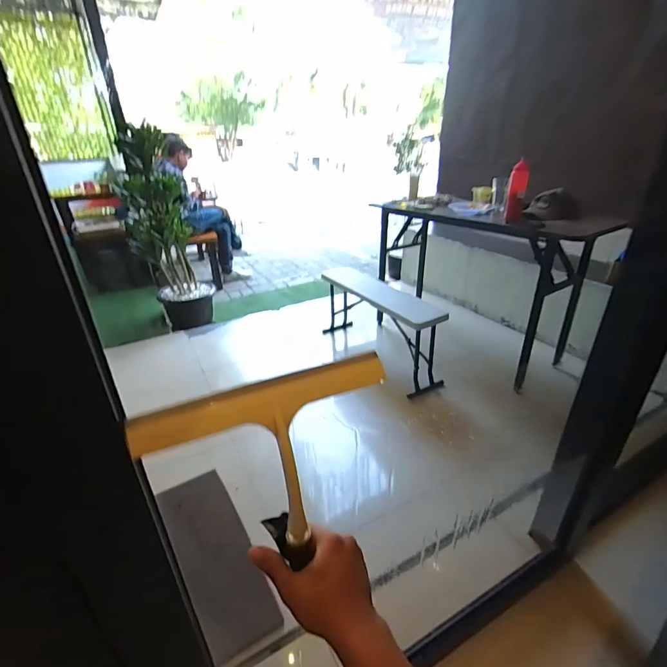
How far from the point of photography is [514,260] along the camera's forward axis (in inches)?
84.61

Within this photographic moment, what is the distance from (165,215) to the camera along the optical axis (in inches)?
87.19

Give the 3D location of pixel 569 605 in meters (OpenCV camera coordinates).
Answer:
(0.575, 0.663, 0.928)

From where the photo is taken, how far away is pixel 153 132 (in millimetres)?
2033

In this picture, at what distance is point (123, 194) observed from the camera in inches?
94.13

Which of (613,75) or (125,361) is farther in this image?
(125,361)

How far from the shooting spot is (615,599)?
948mm

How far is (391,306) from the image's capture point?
6.173 feet

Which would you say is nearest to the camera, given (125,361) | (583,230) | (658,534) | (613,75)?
(658,534)

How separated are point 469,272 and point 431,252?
1.097ft

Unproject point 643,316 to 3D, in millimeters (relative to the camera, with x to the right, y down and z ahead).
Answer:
(570, -31, 701)

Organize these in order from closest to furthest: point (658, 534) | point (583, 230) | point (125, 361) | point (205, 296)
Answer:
point (658, 534), point (583, 230), point (125, 361), point (205, 296)

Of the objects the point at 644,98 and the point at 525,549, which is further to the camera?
the point at 644,98

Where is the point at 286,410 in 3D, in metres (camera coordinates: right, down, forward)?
(-0.041, 0.068, 0.335)

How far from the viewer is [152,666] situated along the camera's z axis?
39.8cm

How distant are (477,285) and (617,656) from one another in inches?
75.18

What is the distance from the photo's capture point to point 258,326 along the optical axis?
2.445 metres

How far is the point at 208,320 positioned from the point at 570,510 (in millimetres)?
2279

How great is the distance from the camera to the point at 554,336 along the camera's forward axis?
1.982m

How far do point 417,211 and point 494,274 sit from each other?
67.7cm

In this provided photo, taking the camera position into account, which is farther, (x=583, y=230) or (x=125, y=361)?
(x=125, y=361)

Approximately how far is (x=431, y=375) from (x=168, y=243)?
5.546 ft

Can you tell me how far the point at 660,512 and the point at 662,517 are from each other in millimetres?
42
